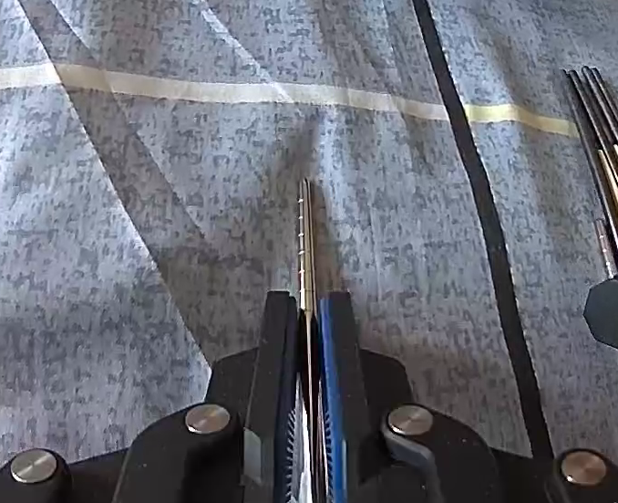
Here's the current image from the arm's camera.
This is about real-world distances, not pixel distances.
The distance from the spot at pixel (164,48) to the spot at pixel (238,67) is 2 centimetres.
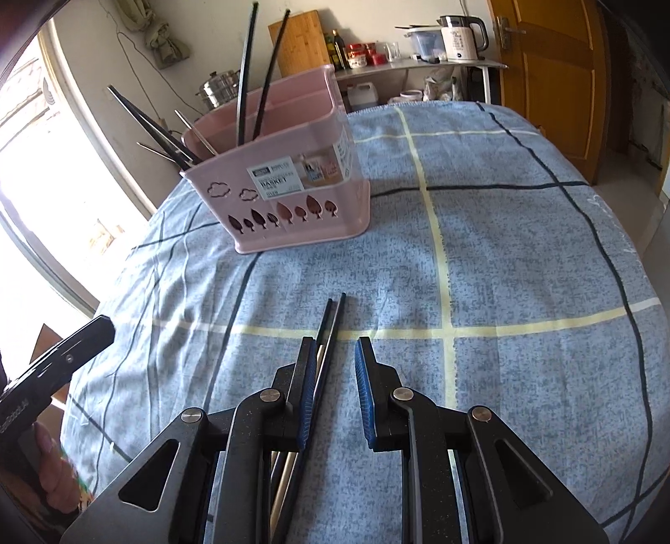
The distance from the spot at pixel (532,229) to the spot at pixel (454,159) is 14 centimetres.
